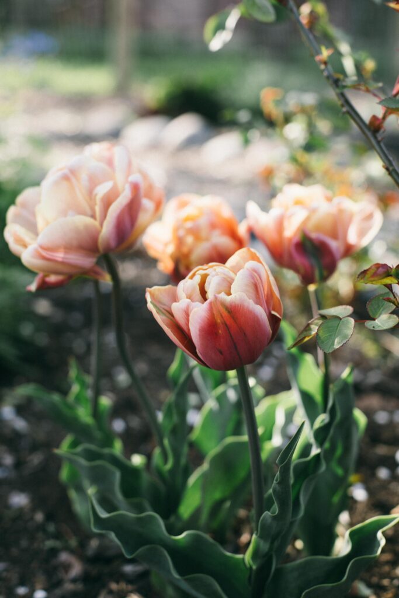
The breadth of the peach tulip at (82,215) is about 82 mm.
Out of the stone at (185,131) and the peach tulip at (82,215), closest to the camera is the peach tulip.
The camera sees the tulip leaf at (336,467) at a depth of 615 mm.
